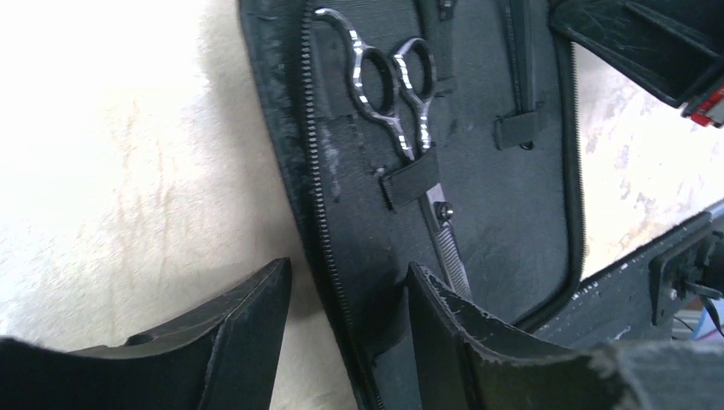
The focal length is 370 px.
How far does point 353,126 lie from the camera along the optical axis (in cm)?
14.4

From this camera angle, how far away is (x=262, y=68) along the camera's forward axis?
0.411 ft

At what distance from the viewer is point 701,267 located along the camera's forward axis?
1.177 ft

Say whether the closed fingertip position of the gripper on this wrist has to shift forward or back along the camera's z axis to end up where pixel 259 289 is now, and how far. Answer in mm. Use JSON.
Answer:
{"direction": "back", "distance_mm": 43}

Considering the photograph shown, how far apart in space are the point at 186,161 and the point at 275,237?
44 millimetres

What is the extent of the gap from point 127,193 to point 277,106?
0.188 feet

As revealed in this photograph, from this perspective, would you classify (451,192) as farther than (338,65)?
Yes

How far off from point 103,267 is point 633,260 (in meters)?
0.375

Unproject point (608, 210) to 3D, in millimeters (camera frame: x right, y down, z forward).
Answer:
(187, 2, 283)

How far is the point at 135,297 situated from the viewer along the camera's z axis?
0.126 meters

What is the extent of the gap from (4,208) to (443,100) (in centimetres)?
16.1

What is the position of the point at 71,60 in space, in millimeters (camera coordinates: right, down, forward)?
(-86, -43, 106)

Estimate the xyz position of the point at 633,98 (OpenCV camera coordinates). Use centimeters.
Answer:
(19.8, -8.2, 27.1)

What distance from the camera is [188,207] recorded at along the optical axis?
0.129 meters

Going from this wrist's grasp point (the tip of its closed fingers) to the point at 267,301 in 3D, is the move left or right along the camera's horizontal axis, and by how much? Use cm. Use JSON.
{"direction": "left", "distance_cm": 2.1}

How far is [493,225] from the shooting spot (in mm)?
204

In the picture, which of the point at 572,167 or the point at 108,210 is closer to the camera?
the point at 108,210

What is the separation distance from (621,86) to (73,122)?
0.315 m

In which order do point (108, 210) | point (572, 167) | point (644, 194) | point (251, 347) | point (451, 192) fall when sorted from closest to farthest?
1. point (251, 347)
2. point (108, 210)
3. point (451, 192)
4. point (572, 167)
5. point (644, 194)

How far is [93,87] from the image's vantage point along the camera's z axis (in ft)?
0.359

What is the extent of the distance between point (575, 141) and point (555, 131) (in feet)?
0.058

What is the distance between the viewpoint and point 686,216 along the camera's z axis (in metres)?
0.363

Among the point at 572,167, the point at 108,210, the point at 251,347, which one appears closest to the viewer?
the point at 251,347

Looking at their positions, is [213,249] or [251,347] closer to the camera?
[251,347]

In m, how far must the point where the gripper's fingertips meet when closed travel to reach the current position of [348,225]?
0.017

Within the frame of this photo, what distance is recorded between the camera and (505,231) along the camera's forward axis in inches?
8.34

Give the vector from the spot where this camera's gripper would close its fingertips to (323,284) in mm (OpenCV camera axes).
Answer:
(-11, 7, 4)
